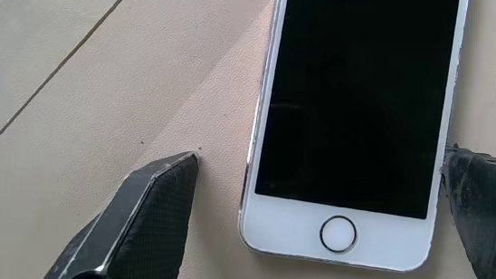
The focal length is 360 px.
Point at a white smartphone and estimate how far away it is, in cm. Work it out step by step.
Location: (348, 137)
Opposite edges: (264, 69), (451, 97)
Apparent span = √((451 − 264)² + (97 − 69)²) = 189 px
True span ≈ 5.4 cm
Distance from the camera = focal length × true span ÷ apparent span = 360 × 5.4 ÷ 189 = 10.3 cm
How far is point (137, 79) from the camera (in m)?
0.105
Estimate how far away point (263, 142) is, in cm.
9.9
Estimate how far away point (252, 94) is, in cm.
10.6
